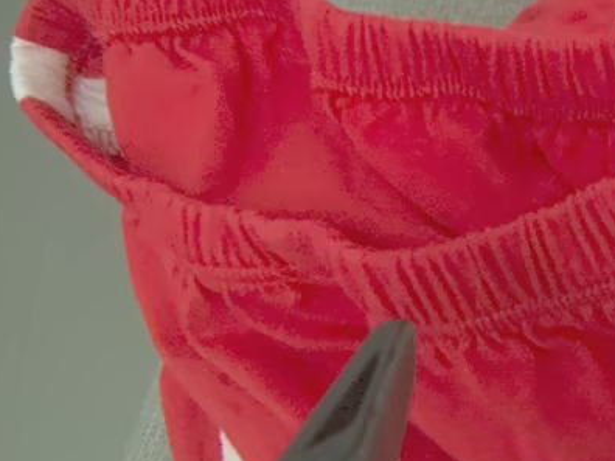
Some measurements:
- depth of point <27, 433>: 65.6 cm
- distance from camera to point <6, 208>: 72.4 cm
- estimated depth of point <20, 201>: 72.2 cm
